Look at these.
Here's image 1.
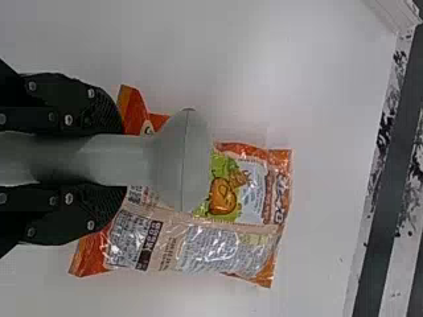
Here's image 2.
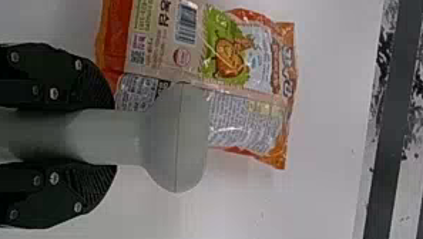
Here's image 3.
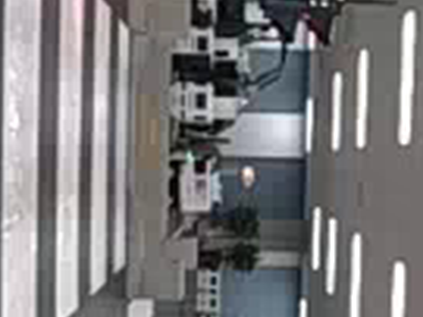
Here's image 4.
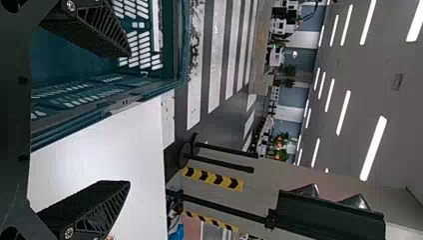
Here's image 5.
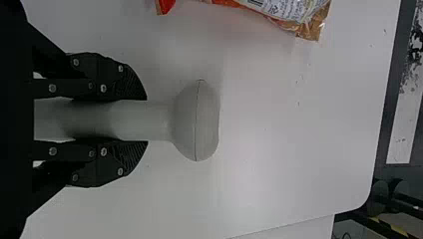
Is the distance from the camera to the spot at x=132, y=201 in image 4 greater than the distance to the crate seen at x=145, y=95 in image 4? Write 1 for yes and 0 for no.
1
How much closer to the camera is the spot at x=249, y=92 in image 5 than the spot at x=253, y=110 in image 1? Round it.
4 inches.
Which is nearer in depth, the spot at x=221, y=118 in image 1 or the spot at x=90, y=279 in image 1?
The spot at x=90, y=279 in image 1.
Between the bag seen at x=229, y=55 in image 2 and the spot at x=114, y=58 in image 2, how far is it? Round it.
4 inches.
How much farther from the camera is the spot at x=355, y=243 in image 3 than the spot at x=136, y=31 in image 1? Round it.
339 inches.
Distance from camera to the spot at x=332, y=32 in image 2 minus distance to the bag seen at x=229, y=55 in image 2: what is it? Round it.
7 inches.
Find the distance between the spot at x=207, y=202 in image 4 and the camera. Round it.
71 inches.
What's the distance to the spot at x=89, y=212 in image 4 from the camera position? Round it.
7 inches.
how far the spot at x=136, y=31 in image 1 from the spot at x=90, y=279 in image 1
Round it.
10 inches.
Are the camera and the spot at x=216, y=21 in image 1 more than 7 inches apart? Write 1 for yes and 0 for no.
1
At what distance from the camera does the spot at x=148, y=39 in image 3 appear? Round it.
281 inches.
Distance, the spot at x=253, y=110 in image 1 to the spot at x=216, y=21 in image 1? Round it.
5 inches.
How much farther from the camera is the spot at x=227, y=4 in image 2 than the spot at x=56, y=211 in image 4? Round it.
7 inches.
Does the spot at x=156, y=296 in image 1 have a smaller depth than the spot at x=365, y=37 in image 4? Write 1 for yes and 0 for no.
1
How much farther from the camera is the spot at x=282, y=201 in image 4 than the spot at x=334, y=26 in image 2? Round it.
48 inches.
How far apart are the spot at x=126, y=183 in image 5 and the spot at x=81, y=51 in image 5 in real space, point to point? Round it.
5 inches.
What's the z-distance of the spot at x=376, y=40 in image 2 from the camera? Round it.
21 inches.
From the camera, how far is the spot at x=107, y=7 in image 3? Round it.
216 inches.
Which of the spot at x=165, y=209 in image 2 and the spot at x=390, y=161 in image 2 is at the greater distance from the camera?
The spot at x=390, y=161 in image 2.
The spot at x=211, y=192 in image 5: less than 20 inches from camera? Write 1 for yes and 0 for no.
1
